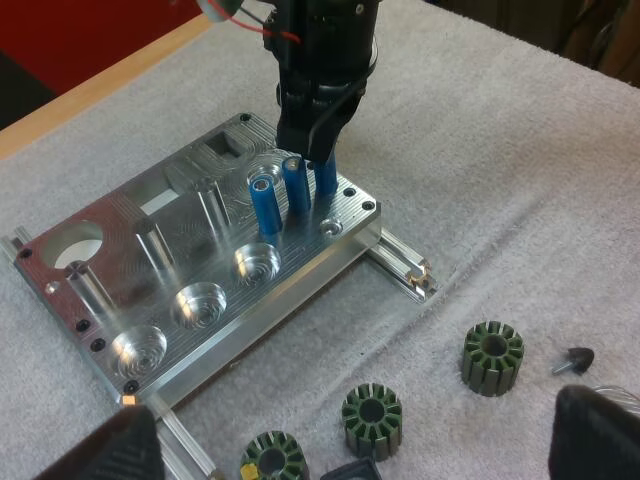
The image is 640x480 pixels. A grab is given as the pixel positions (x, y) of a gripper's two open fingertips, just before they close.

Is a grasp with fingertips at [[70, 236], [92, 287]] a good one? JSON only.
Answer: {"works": false, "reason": "finger_hits_object"}

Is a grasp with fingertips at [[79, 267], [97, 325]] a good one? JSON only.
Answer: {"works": true}

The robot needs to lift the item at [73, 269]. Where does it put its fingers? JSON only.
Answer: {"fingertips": [[67, 309], [117, 278]]}

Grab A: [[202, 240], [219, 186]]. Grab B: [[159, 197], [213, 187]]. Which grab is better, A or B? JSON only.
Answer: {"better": "A", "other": "misses"}

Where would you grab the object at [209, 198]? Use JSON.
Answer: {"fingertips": [[191, 220], [238, 205]]}

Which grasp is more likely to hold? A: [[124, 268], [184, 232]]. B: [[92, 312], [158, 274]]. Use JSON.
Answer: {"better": "A", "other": "finger_hits_object"}

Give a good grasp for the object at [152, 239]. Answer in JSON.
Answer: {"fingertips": [[132, 263], [181, 241]]}

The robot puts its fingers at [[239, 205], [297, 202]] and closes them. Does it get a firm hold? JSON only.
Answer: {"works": false, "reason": "blocked"}

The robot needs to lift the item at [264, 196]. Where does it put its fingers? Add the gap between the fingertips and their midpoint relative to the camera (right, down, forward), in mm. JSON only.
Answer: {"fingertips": [[248, 214], [287, 209]], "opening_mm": 30, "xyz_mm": [-49, -30, 465]}

